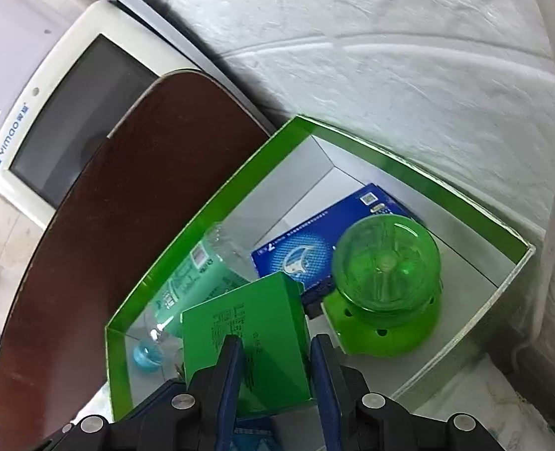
[request] How far off is the point at (257, 409) from whoever took this picture? [centimeters] Digits only.
[reply] 10.3
[request] what is distance between the point at (318, 157) and the point at (291, 197)
[centimeters] Digits only.
[reply] 4.4
[request] Estimate how far the point at (476, 196) lies from the point at (377, 104) in the physical scene. [centimeters] Digits only.
[reply] 6.5
[request] Tell me the distance from the camera to the point at (82, 325). [centimeters] Digits only.
[reply] 26.0
[request] In the actual world, the point at (257, 409) is how far from the point at (177, 308)? [centimeters] Digits only.
[reply] 13.9
[request] What is the depth value of the point at (318, 157)? [centimeters] Digits only.
[reply] 27.1
